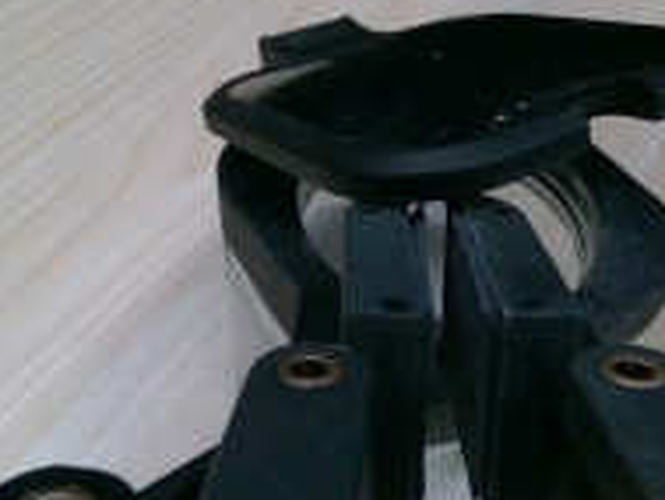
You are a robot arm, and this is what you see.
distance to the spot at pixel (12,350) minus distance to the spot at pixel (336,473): 15.3 centimeters
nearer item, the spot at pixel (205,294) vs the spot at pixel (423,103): the spot at pixel (423,103)
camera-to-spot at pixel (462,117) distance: 12.8 centimeters
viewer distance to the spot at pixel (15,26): 31.5 centimeters
